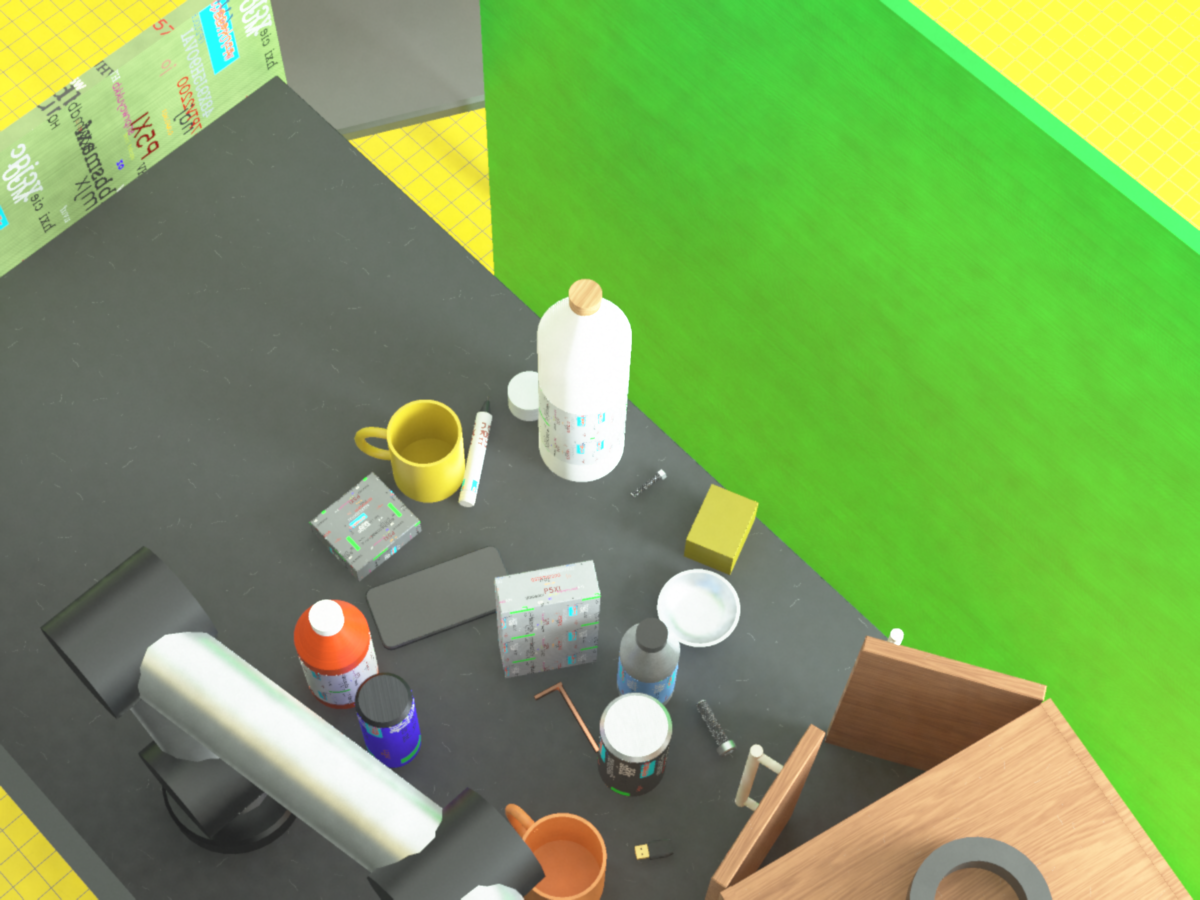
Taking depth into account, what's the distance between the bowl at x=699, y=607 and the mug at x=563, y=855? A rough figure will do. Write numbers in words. one foot
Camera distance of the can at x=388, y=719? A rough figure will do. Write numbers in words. six feet
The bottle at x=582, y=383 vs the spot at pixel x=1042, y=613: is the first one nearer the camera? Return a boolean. true
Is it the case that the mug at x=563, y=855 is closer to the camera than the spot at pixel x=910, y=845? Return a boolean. false
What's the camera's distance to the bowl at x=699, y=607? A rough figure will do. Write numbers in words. seven feet
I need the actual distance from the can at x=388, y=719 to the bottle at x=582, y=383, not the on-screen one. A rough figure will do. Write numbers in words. one foot
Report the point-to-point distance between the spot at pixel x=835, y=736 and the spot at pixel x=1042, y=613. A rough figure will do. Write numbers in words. two feet
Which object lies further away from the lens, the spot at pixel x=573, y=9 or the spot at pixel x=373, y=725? the spot at pixel x=573, y=9
